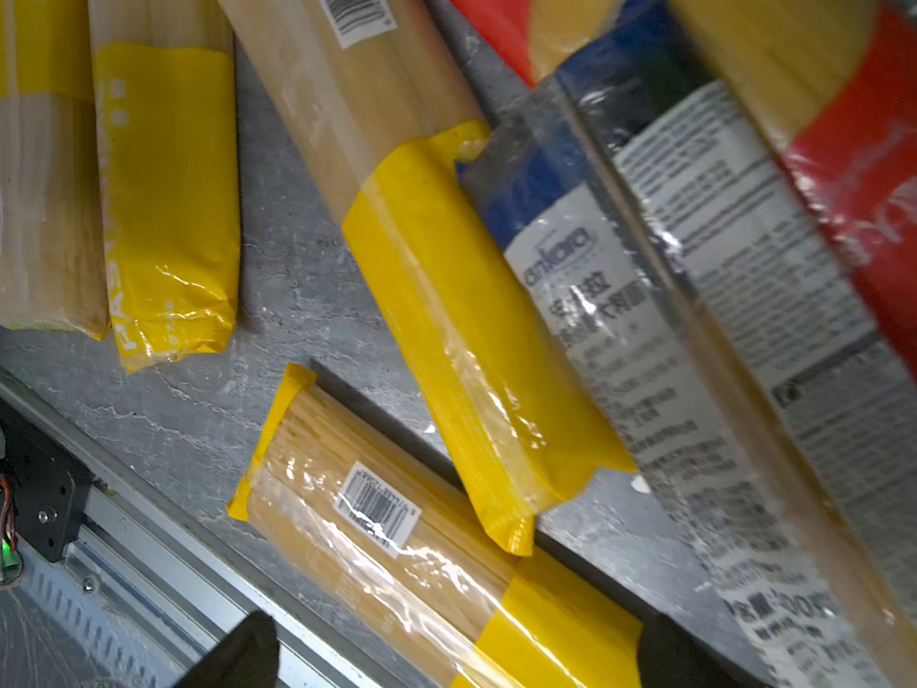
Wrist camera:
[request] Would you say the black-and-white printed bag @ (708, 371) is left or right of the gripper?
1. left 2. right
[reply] 2.
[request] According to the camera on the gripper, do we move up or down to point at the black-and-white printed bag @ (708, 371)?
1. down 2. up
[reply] 2.
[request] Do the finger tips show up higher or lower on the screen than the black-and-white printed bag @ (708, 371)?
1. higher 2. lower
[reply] 2.
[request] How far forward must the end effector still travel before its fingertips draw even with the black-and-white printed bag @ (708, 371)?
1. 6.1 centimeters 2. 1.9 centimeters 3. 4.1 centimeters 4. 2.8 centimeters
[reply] 1.
